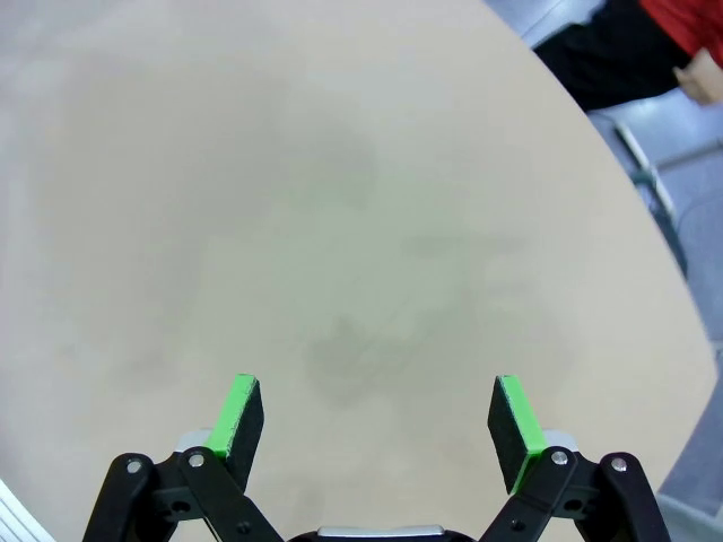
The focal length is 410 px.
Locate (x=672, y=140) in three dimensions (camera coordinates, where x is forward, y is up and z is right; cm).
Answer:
(160.2, 73.4, 161.3)

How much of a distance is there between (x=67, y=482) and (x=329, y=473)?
20.1 centimetres

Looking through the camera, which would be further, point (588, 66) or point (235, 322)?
point (588, 66)

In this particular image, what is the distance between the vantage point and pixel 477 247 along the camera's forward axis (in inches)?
11.72

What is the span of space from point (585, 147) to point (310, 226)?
26.9cm

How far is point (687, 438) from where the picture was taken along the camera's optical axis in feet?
1.173

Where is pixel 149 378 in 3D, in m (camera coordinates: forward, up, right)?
(0.240, -0.065, -0.141)

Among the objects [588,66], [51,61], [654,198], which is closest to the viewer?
[51,61]

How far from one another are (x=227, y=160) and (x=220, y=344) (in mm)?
123

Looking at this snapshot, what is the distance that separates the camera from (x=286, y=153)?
0.269 meters

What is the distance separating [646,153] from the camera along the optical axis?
5.040 ft

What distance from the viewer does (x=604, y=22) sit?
67.9 cm

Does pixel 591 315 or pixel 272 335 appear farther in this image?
pixel 591 315

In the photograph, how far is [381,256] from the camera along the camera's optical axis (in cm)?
28.0

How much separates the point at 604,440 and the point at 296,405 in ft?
0.949

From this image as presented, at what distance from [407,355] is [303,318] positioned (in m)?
0.076

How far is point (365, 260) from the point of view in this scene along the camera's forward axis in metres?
0.278

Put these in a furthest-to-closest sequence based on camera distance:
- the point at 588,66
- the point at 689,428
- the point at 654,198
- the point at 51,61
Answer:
1. the point at 654,198
2. the point at 588,66
3. the point at 689,428
4. the point at 51,61

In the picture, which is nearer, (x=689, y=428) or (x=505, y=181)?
(x=505, y=181)

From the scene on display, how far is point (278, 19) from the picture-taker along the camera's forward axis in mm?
273

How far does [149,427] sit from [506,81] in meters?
0.393

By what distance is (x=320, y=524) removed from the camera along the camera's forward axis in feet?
0.852

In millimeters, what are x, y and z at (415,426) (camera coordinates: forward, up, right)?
(279, -104, 37)
